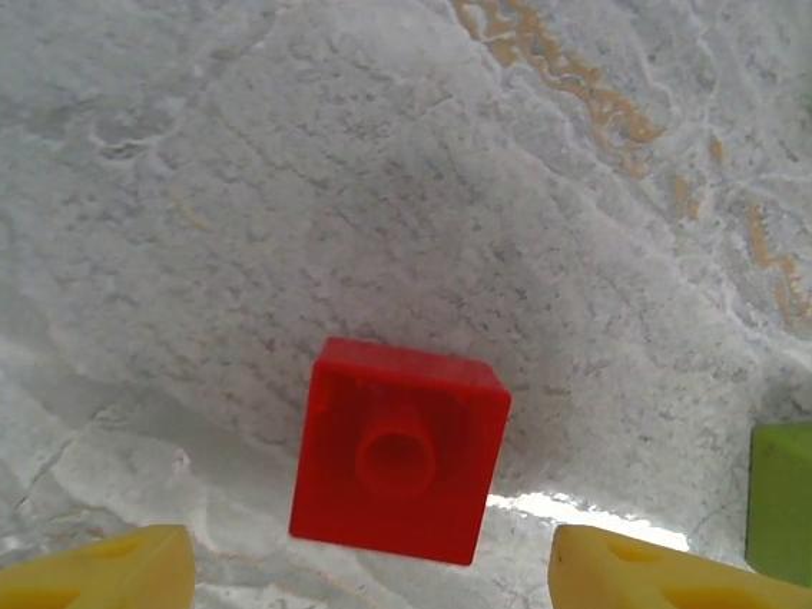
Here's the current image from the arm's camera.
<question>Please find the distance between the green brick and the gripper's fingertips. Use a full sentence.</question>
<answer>From the fingertips, the distance to the green brick comes to 80 mm.</answer>
